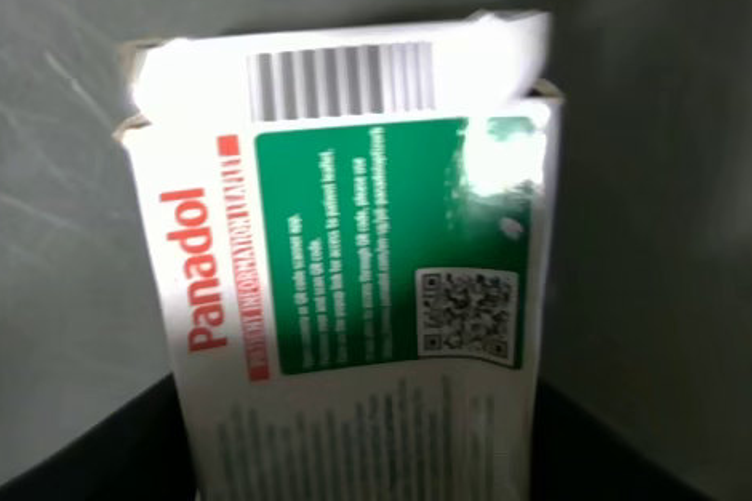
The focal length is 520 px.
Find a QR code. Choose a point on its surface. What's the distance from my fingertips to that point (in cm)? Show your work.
Where the fingertips would meet: pixel (339, 397), depth ≈ 9.5 cm
QR code: pixel (466, 298), depth ≈ 7.0 cm
Ahead = object depth − fingertip depth = 7.0 − 9.5 = -2.5 cm
Right of the fingertips ≈ 1.7 cm
Down from the fingertips ≈ -2.2 cm
Total distance = √(ahead² + right² + down²) = √((-2.5)² + 1.7² + (-2.2)²) = 3.7 cm
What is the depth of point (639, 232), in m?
0.096
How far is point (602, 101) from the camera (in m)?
0.087
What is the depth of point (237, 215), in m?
0.065
